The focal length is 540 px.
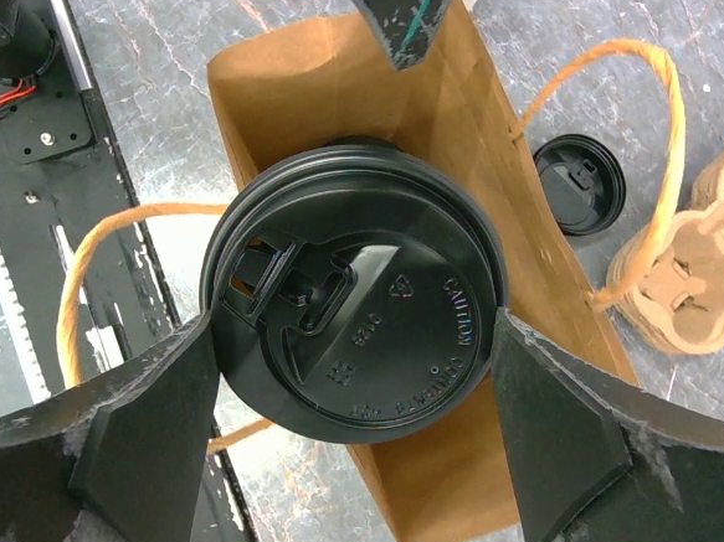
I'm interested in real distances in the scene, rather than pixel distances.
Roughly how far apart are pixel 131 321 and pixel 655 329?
0.44 metres

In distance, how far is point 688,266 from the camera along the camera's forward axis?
47.0cm

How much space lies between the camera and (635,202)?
1.675 ft

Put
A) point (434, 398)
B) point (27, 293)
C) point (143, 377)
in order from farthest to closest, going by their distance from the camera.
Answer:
point (27, 293) → point (434, 398) → point (143, 377)

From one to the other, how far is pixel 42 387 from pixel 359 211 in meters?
0.43

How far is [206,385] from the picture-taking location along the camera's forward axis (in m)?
0.13

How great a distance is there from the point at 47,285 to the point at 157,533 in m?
0.43

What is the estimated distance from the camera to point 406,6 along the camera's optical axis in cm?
17.9

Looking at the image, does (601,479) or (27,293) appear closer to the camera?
(601,479)

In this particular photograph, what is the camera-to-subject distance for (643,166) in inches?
20.24

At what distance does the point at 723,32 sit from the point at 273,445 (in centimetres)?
59.4

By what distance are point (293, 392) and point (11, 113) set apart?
452 millimetres

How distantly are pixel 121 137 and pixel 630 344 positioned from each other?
50.3 cm

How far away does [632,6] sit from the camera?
52.7 centimetres

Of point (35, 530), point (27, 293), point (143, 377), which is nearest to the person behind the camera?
point (35, 530)

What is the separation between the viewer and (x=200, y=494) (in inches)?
18.00

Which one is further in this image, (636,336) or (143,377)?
(636,336)

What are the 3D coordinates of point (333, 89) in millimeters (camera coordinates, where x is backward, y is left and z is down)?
(-238, 13, -81)

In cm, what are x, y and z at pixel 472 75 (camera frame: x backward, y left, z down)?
(-23.0, -4.8, -8.5)

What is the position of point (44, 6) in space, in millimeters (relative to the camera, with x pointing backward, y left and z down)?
(-468, 281, -234)

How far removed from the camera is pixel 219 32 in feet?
1.61

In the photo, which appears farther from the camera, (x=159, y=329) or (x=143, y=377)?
(x=159, y=329)

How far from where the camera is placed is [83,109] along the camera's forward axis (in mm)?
465
